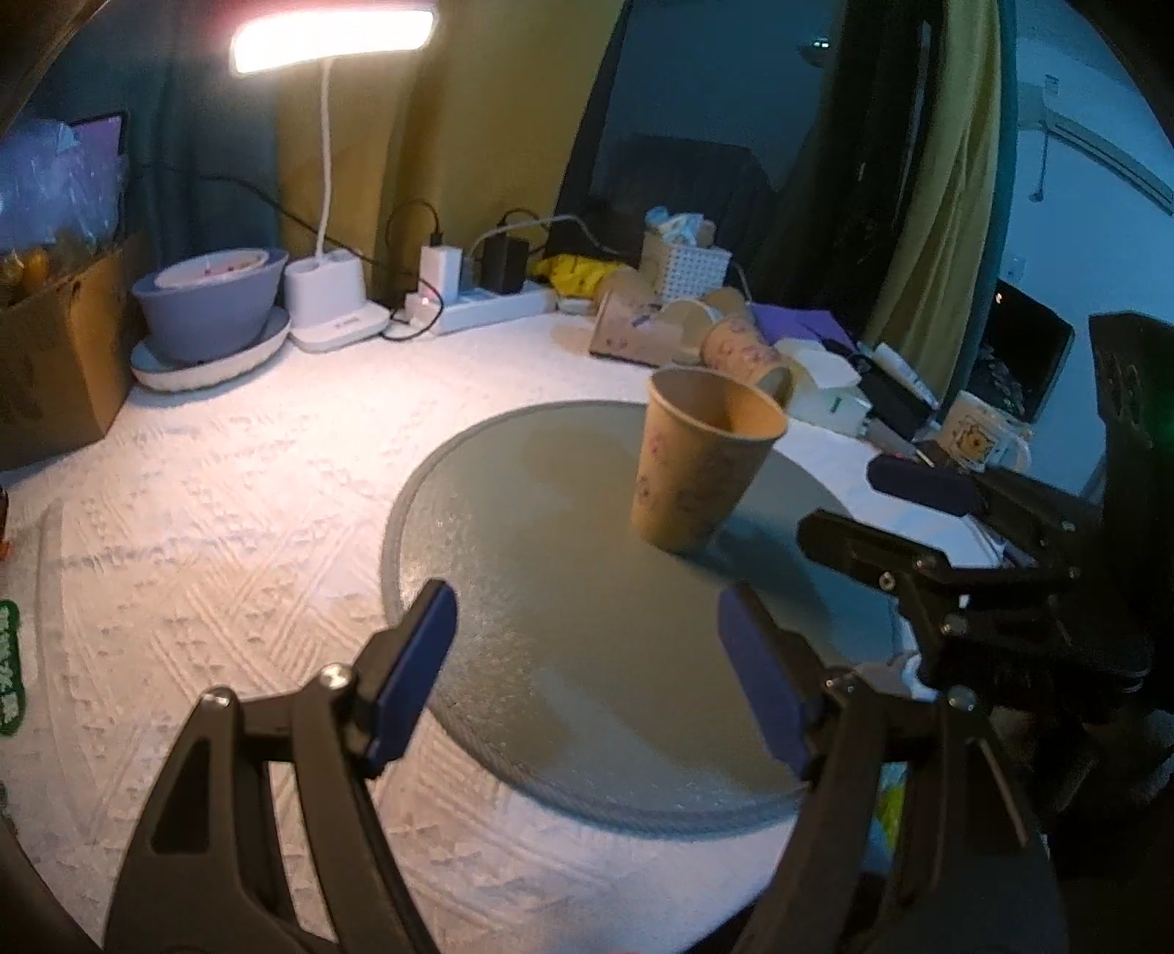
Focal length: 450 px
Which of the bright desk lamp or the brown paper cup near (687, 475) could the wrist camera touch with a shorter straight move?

the brown paper cup

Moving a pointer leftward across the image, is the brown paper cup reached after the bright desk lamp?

no

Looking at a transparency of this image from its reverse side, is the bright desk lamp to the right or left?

right

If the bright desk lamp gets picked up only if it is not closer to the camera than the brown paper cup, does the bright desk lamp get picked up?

yes

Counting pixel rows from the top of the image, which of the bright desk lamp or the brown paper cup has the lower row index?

the bright desk lamp

